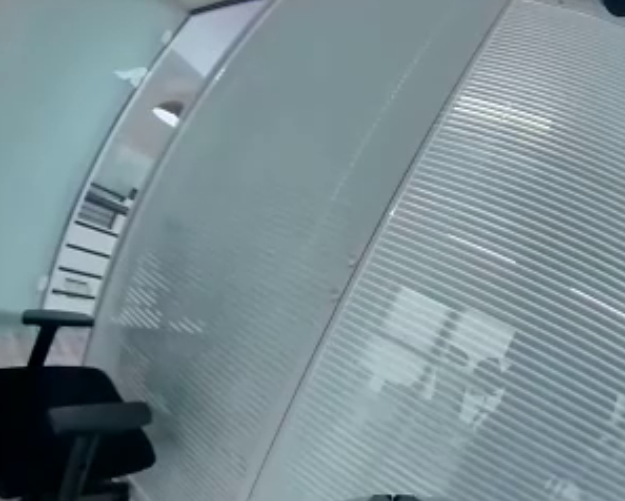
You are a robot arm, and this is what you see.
Out of the spot at pixel (333, 190) and the spot at pixel (316, 91), closest to the camera is the spot at pixel (333, 190).
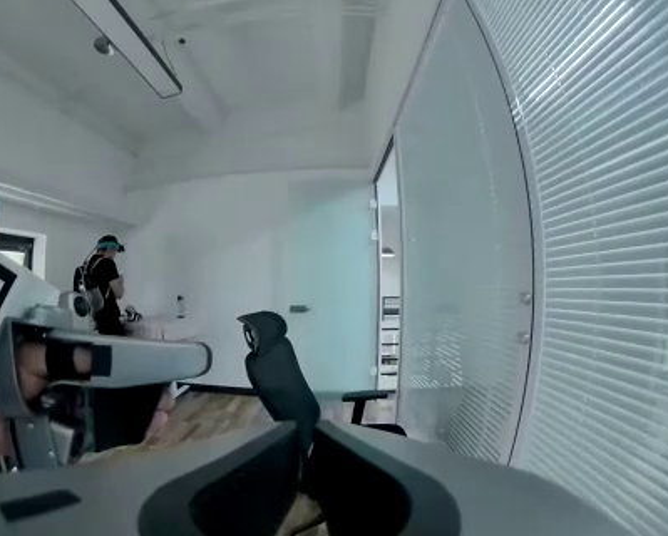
Out of the spot at pixel (313, 334) and the spot at pixel (539, 399), closest to the camera is the spot at pixel (539, 399).
